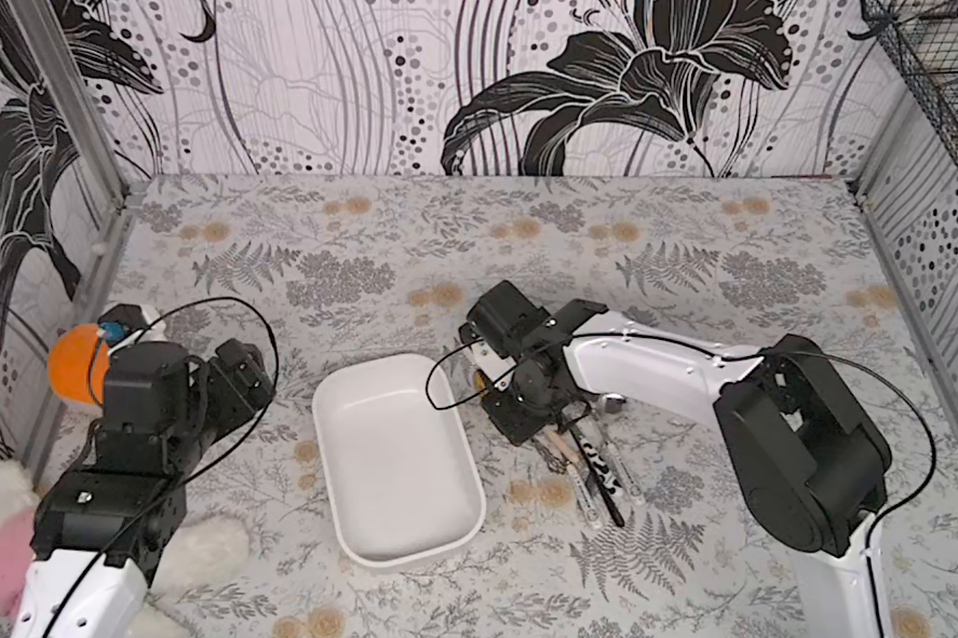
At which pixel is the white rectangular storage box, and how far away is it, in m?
(401, 461), 0.940 m
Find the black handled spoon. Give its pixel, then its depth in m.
(616, 512), 0.900 m
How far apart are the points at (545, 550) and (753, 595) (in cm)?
22.3
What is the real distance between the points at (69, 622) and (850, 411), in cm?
53.1
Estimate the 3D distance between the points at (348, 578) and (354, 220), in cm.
52.8
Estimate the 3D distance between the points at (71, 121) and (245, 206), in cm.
27.1
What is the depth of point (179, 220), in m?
1.202
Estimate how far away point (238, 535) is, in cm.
85.4
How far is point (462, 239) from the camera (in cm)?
117.2
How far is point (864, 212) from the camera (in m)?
1.264
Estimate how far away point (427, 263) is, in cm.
115.1
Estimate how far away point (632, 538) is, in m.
0.885
